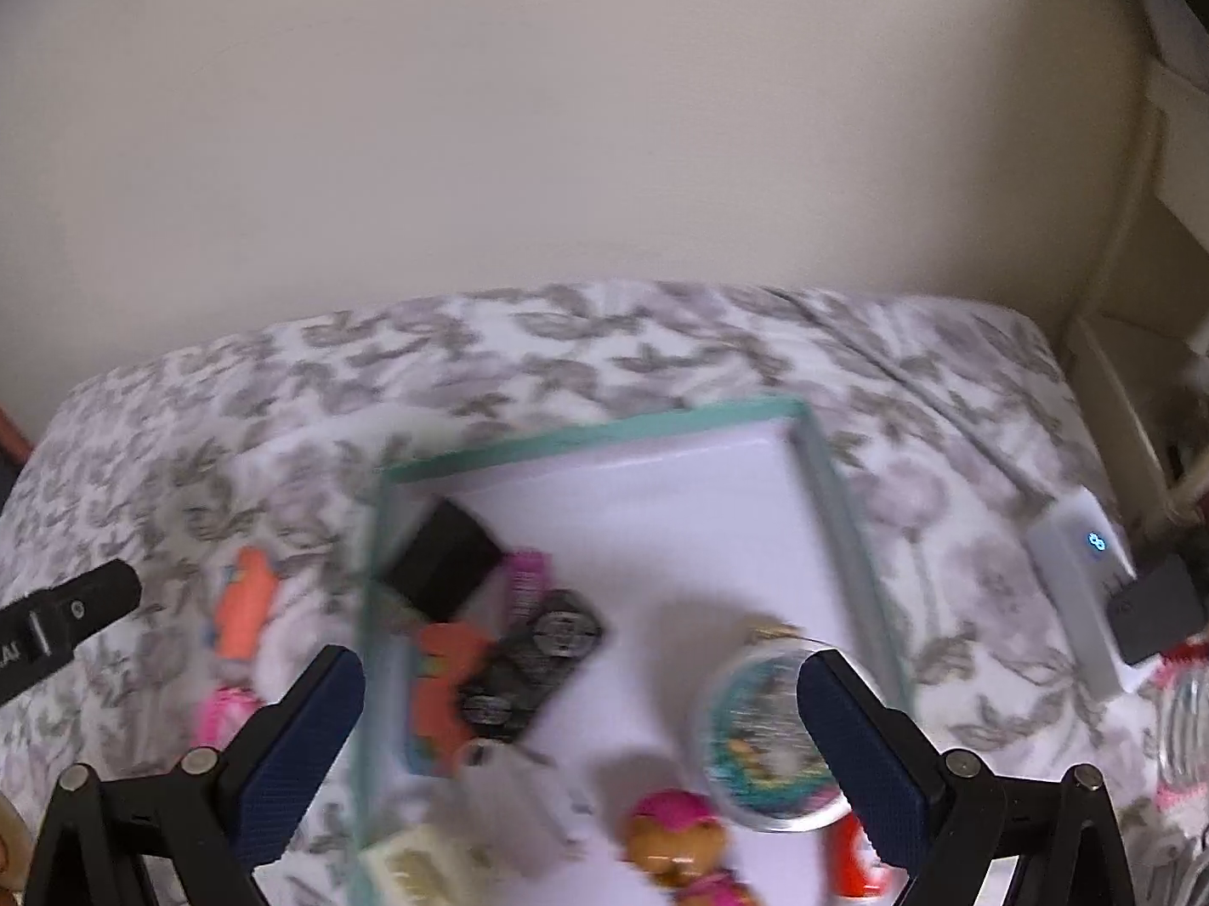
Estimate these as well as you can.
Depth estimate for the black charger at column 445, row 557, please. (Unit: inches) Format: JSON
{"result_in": 8.7}

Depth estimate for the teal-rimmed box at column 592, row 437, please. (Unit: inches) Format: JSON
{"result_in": 10.4}

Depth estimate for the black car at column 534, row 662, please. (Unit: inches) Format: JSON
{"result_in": 7.6}

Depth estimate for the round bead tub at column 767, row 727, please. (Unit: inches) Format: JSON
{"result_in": 6.2}

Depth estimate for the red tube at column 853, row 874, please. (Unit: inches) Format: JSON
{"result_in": 5.5}

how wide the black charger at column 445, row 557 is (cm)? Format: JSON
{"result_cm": 4.9}

